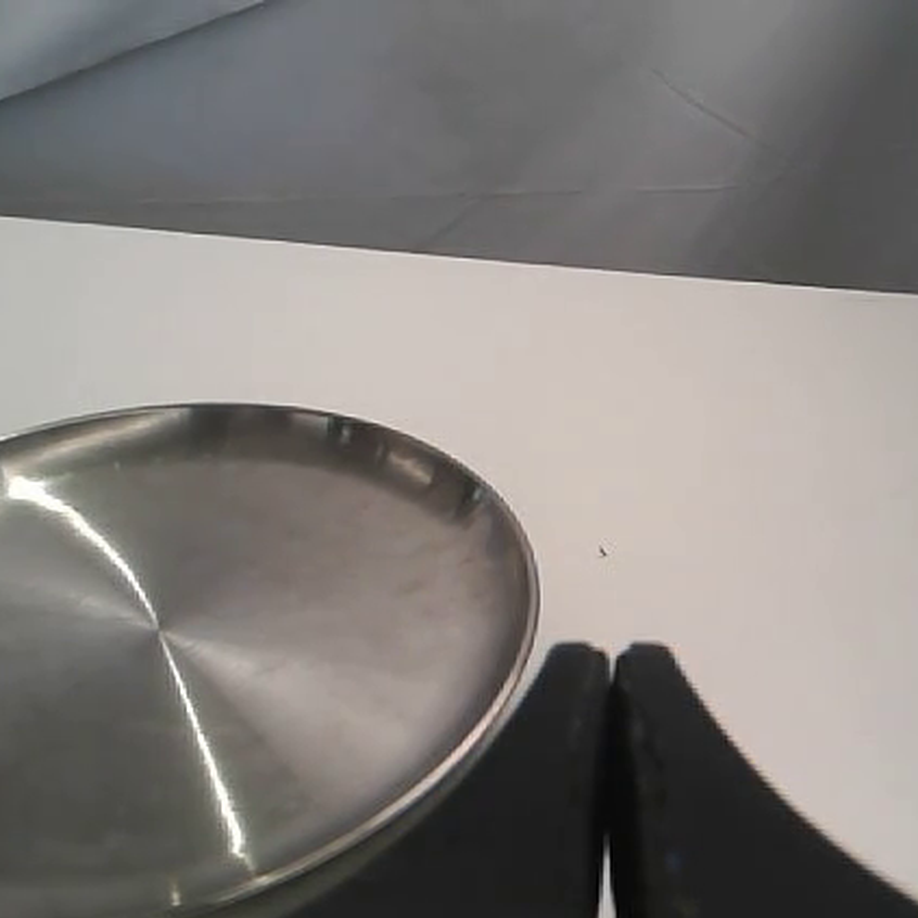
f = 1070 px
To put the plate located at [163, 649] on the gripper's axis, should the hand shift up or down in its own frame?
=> down
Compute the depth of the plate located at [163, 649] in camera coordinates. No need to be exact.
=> 36 cm
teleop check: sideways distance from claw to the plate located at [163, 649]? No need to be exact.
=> 14 cm to the left
